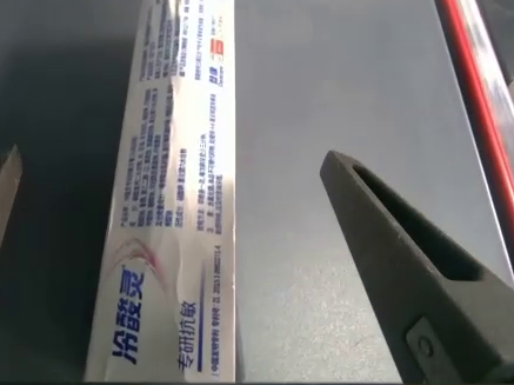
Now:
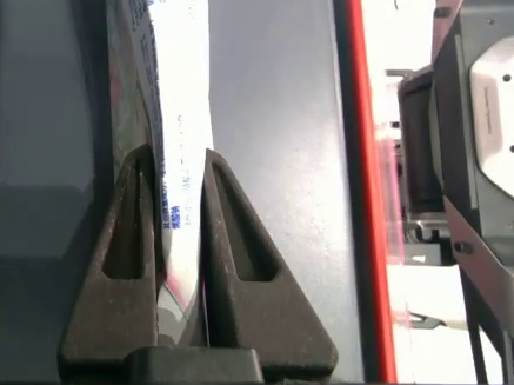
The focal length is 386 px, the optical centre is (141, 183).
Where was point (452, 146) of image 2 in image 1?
out of view
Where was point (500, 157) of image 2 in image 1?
out of view
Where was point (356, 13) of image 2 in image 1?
[490, 133]
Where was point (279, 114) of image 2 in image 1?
[442, 202]
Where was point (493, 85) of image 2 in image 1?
out of view
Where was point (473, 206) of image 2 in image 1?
out of view
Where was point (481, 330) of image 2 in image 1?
out of view
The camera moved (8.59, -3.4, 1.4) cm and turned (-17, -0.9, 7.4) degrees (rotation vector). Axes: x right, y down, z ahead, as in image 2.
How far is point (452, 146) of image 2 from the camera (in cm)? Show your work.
Match in image 1: out of view, so can't triangulate
Depth ≈ 32.9 cm
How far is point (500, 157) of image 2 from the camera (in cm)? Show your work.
Match in image 1: out of view, so can't triangulate
Depth ≈ 30.1 cm
